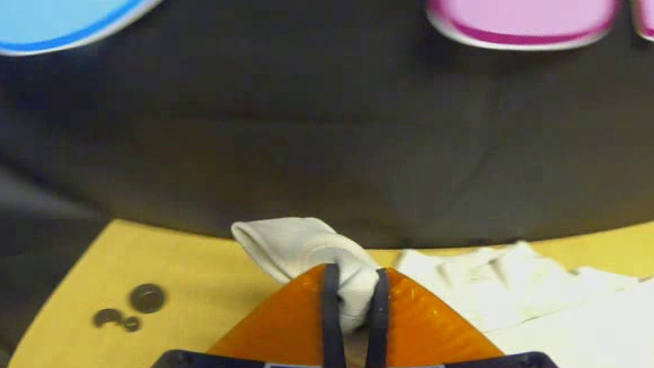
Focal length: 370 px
Which of point <501, 117> and point <378, 361> is the camera farther from? Format: JSON
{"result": "point <501, 117>"}
What is the depth value of point <564, 143> in centimeters? Format: JSON
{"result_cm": 23.6}
Estimate how far from the lens point <75, 5> is. Report lengths in centimeters. Format: JSON
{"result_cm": 16.8}
